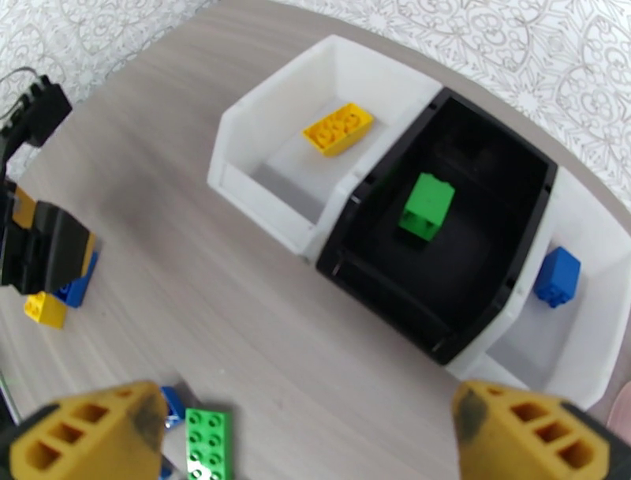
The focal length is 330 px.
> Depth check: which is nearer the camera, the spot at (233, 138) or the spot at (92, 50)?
the spot at (233, 138)
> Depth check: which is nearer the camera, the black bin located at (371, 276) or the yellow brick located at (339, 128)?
the black bin
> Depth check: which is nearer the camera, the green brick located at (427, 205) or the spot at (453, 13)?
the green brick located at (427, 205)
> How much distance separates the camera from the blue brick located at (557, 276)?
~215 millimeters
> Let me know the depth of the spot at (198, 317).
~261 millimeters
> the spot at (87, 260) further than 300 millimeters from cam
no
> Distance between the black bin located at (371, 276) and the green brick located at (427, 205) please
~76 millimeters
